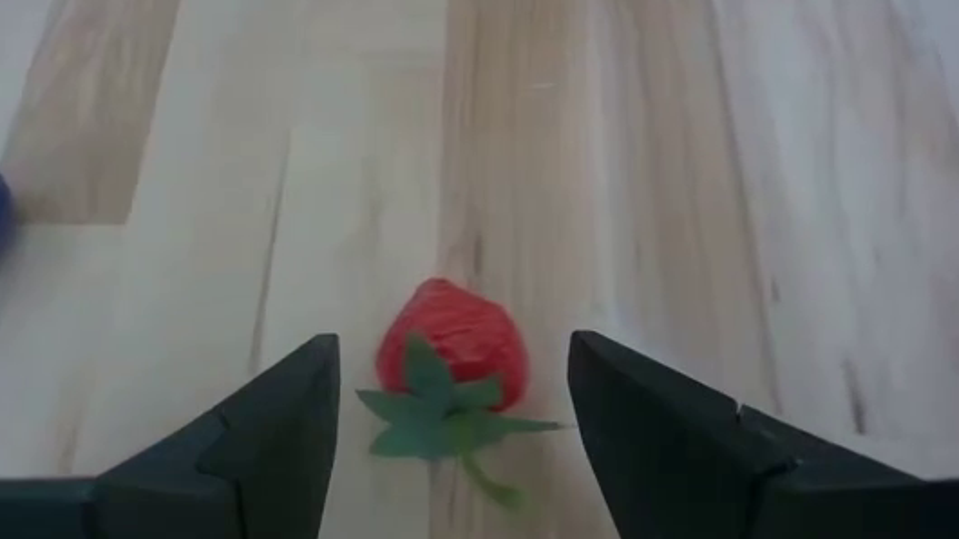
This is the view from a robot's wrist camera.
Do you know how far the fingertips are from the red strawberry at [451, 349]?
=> 0.7 cm
